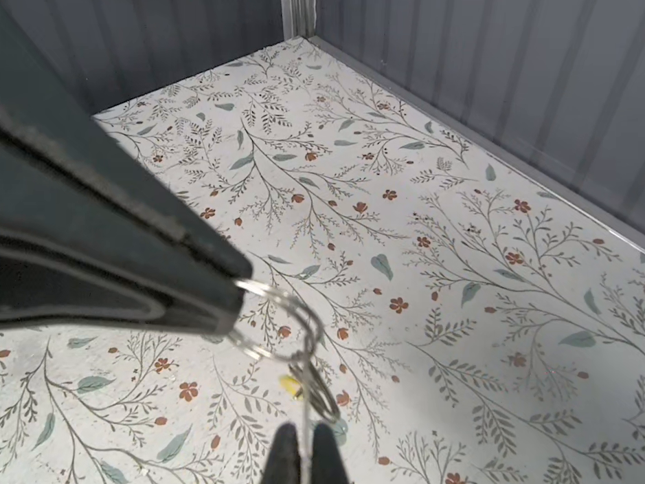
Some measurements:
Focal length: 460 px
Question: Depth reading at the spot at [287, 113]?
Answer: Approx. 25.8 inches.

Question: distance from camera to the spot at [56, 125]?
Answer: Approx. 2.7 inches.

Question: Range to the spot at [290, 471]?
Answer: Approx. 3.3 inches.

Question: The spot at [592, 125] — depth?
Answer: Approx. 20.2 inches.

